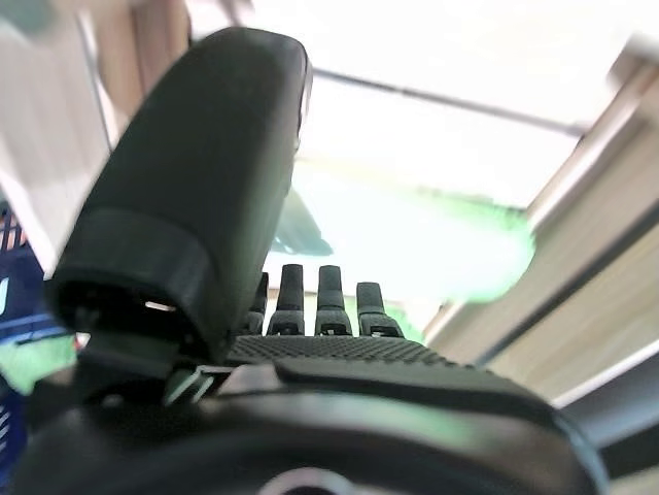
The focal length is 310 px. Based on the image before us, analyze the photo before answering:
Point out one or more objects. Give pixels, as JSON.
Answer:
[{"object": "cabbage", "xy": [432, 248]}]

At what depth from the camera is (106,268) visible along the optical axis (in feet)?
0.155
